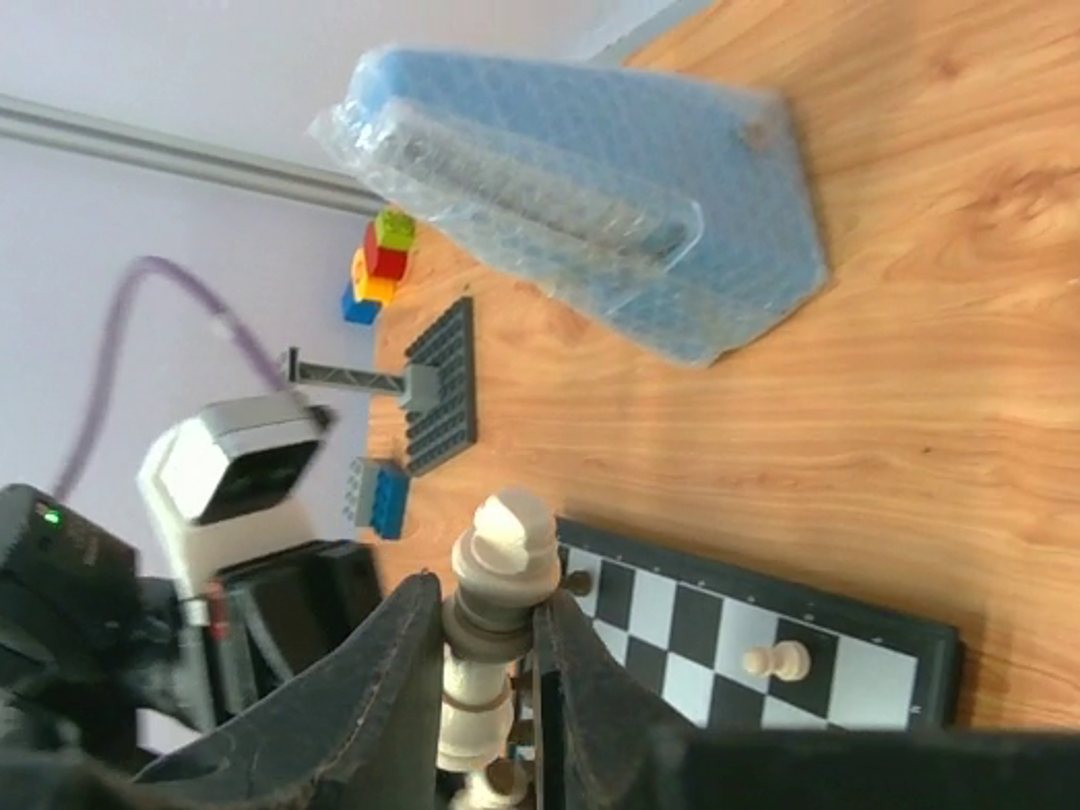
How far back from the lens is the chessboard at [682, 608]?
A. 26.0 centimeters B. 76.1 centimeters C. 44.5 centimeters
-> C
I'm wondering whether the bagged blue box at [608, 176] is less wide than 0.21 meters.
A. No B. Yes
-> B
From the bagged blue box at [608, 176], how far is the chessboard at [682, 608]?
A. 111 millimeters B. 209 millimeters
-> B
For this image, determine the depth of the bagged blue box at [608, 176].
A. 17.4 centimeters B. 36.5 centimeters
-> B
